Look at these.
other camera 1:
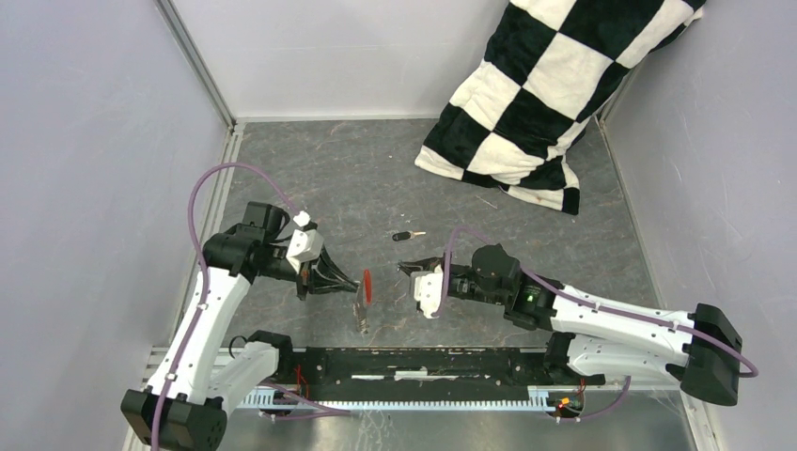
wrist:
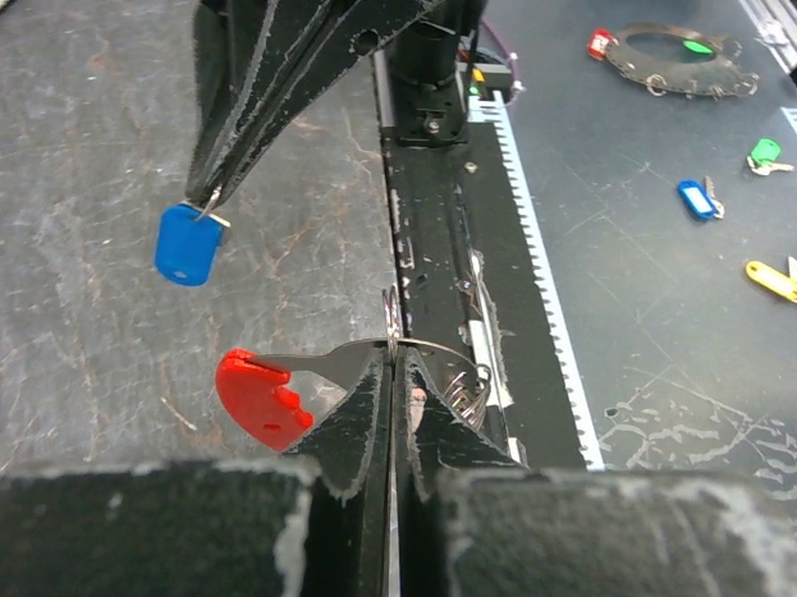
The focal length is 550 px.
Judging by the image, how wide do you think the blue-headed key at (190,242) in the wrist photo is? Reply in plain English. 2.1 cm or so.
